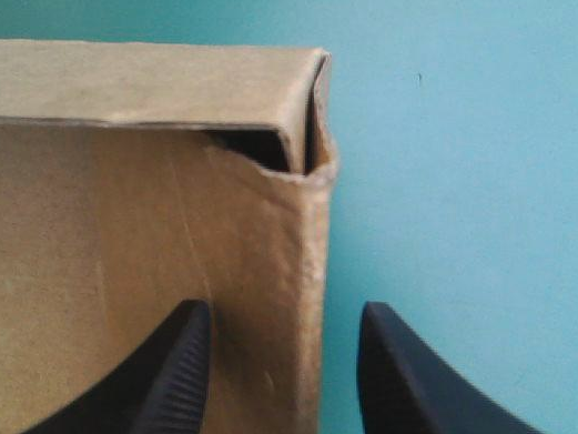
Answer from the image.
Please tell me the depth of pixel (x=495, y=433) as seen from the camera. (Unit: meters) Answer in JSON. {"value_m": 0.074}
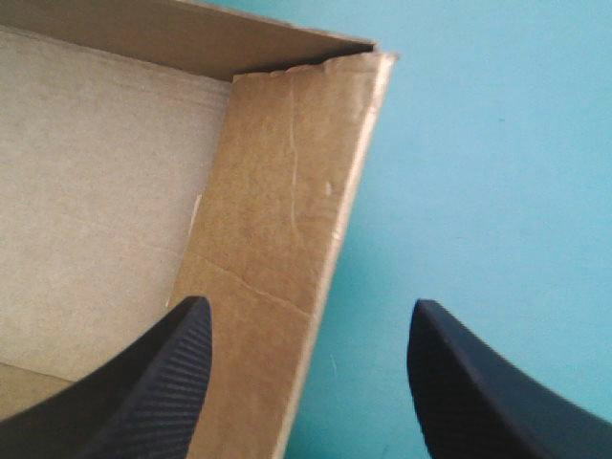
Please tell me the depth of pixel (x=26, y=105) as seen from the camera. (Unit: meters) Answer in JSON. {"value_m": 0.258}
